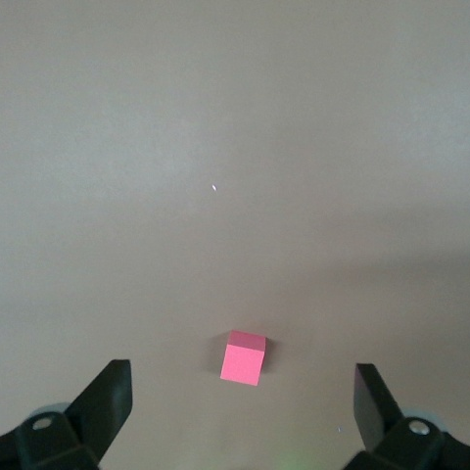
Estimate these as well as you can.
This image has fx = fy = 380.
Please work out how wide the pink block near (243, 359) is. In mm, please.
Probably around 57 mm.
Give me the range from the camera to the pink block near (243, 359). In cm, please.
Roughly 60 cm from the viewpoint.
